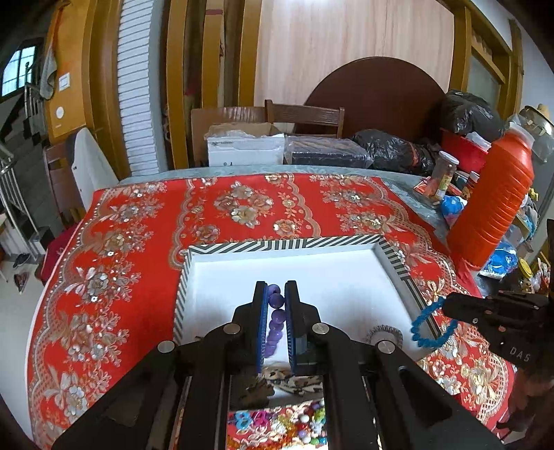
Q1. How far away from the viewer does point column 140, row 204 sit? I need it in centimetres. Leave out the unit.
A1. 43.4

Q2. How far is point column 342, row 286 from me, looking through this camera? I need it in centimetres. Leave out the unit.
A2. 30.8

Q3. Find the distance between point column 428, row 216 and the camera. I need it in centimetres. Leave out the unit.
A3. 51.2

